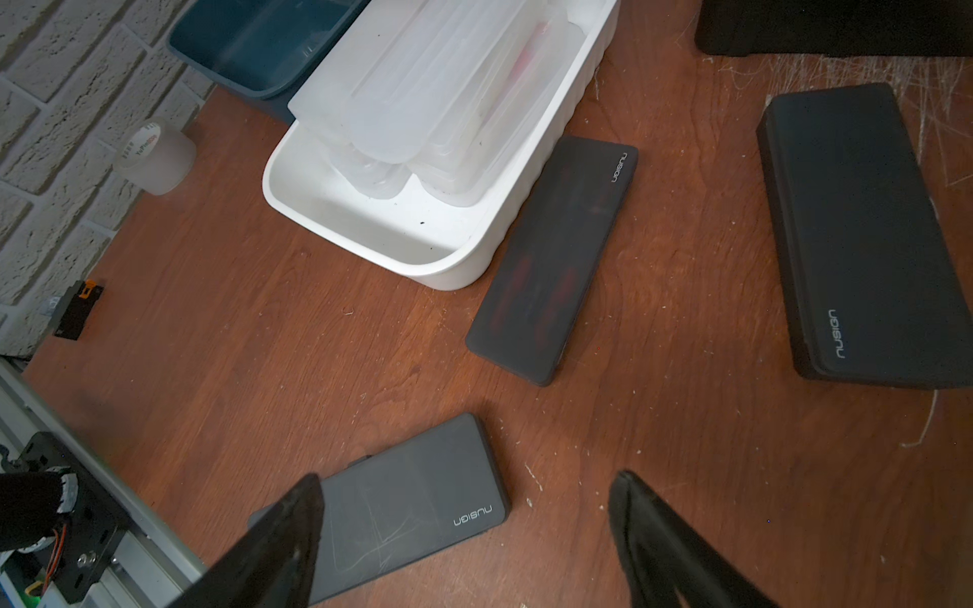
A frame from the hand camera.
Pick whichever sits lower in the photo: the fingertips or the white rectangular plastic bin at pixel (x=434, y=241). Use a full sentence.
The fingertips are lower in the photo.
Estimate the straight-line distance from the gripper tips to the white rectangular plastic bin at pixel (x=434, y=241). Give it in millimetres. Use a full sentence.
Right now, the white rectangular plastic bin at pixel (x=434, y=241) is 254 millimetres from the gripper tips.
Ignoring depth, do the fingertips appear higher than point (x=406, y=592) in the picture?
Yes.
